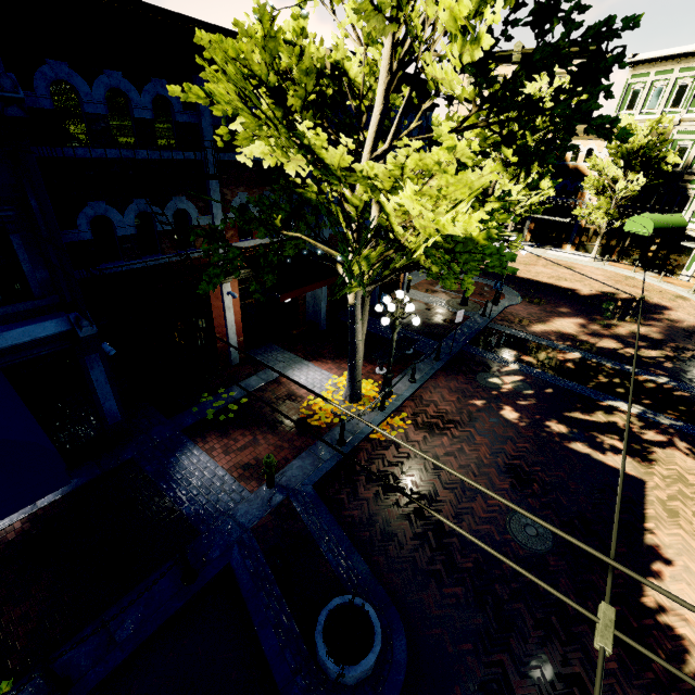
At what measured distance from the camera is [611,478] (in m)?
9.30

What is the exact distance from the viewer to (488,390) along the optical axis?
12.5 meters

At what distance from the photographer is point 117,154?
7848 mm

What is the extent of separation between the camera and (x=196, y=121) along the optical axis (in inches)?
352

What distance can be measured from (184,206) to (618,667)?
13.3m

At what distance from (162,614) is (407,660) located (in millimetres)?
4212

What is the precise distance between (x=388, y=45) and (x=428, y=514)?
9434mm

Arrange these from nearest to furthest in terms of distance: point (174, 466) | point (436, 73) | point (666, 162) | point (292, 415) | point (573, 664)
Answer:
point (436, 73) → point (573, 664) → point (174, 466) → point (292, 415) → point (666, 162)

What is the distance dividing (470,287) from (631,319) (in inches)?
688

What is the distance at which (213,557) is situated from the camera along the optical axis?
6.81 metres

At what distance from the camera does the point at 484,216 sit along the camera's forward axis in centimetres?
621

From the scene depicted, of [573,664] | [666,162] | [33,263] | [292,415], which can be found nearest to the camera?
[573,664]

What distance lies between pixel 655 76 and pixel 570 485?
33.7m

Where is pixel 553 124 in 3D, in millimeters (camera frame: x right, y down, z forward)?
(3097, -3359, 5230)

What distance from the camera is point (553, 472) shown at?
368 inches

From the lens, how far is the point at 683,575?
23.6 ft

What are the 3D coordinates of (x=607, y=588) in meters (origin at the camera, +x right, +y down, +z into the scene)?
(1.54, 1.42, 2.05)

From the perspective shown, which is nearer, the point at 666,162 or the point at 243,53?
the point at 243,53

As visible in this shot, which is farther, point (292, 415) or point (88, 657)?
point (292, 415)

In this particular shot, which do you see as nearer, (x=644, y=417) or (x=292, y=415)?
(x=292, y=415)

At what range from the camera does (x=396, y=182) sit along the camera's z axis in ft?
19.2

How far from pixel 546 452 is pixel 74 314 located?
12.3 meters

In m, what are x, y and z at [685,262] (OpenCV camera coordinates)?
(25.02, -6.31, 25.70)
